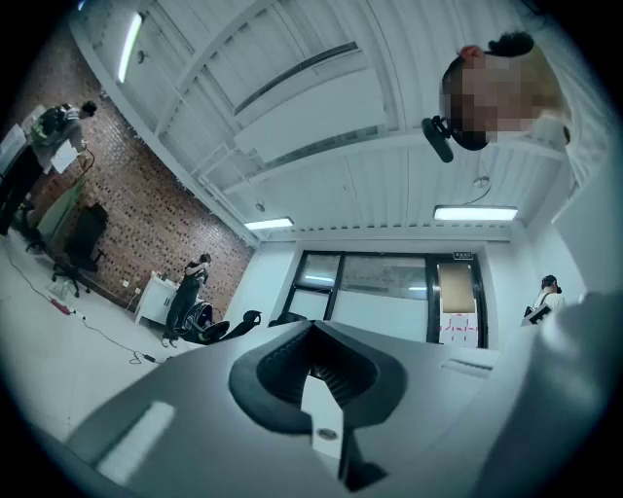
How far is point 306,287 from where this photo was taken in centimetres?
282.2

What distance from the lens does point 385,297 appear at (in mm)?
2146

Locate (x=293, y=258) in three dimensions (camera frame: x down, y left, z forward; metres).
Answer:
(0.228, 0.346, 3.067)

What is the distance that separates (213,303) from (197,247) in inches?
49.27

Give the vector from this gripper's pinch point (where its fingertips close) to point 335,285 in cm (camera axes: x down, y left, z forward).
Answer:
(64.3, -45.9, 248.5)

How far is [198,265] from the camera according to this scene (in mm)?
1972

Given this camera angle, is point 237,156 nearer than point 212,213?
Yes

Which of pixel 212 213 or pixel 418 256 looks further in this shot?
pixel 212 213

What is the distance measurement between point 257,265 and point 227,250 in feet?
2.58

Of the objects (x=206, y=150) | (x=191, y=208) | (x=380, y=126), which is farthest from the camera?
(x=191, y=208)

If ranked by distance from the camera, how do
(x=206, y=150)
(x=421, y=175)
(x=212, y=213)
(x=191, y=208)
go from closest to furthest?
(x=421, y=175), (x=206, y=150), (x=191, y=208), (x=212, y=213)

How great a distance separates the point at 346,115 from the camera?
97.2 cm

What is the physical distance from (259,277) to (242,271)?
1.995 feet

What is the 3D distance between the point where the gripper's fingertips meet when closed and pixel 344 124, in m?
1.51

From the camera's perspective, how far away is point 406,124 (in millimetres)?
1049

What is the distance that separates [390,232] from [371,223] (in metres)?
0.37

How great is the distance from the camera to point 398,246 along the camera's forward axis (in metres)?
2.31

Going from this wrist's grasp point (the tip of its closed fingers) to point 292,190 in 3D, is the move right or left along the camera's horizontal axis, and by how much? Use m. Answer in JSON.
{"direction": "left", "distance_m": 0.293}

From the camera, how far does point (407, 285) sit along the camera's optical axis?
207.9cm

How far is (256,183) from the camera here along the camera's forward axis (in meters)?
2.34

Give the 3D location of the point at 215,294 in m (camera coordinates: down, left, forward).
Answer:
(1.016, 2.040, 2.766)

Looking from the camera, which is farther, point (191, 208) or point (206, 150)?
point (191, 208)

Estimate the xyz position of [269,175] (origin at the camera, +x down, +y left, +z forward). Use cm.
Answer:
(-102.3, 57.5, 190.5)

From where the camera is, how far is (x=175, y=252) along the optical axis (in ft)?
6.87

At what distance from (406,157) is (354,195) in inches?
34.84

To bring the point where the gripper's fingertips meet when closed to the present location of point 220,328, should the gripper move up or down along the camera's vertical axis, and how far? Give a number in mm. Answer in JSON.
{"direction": "down", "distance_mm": 820}

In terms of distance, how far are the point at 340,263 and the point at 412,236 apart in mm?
1383
